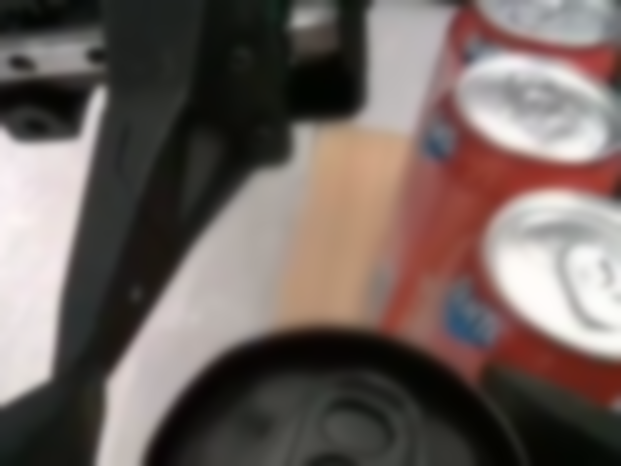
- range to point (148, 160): 110 mm.
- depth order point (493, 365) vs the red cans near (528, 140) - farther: The red cans near (528, 140).
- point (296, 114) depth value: 141 mm.
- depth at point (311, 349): 100 mm.
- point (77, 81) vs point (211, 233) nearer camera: Point (77, 81).
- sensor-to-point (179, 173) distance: 116 mm.
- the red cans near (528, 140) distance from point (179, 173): 127 mm.
